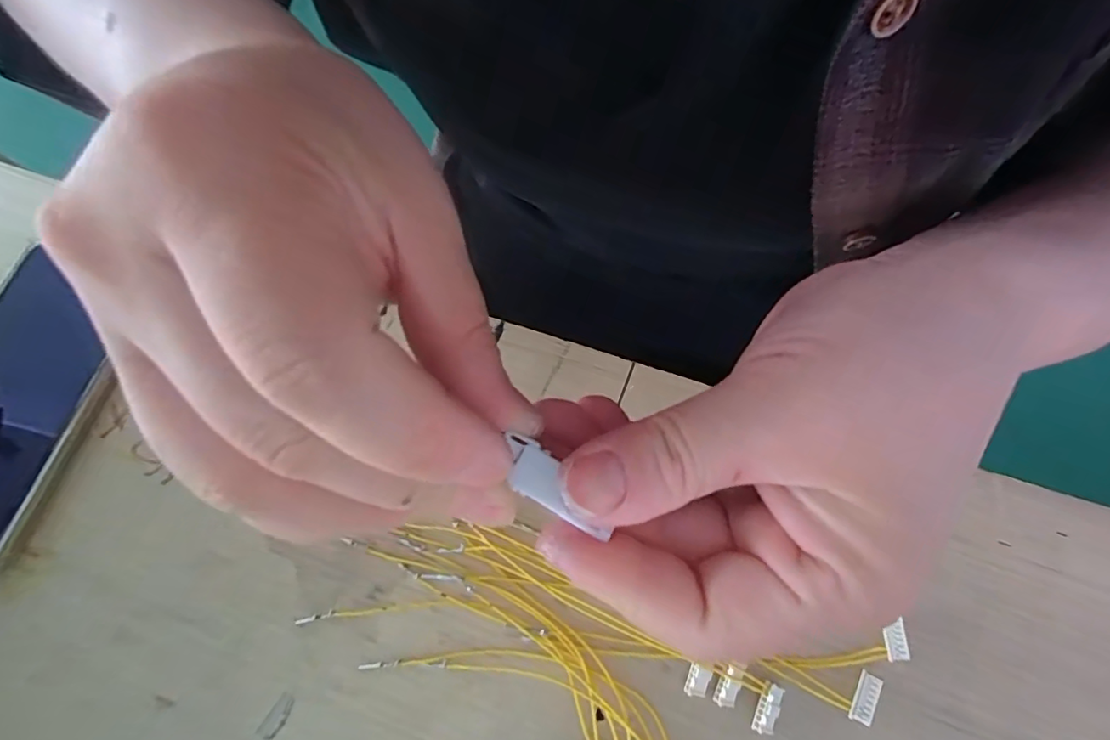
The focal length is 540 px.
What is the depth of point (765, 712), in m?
0.228
